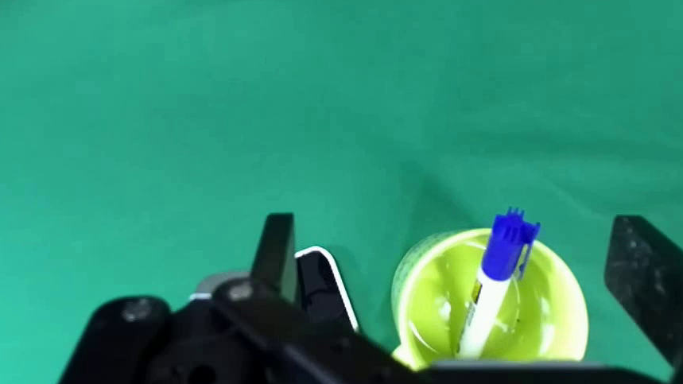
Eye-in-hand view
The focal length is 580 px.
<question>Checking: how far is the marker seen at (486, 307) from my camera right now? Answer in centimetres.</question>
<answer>28.2</answer>
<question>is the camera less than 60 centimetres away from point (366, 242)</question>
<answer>yes</answer>
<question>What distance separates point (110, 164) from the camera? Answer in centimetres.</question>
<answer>37.4</answer>
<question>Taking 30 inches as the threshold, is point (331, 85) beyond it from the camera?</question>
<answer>no</answer>
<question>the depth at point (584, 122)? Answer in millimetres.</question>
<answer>365</answer>
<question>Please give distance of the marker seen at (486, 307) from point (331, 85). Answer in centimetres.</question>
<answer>17.1</answer>
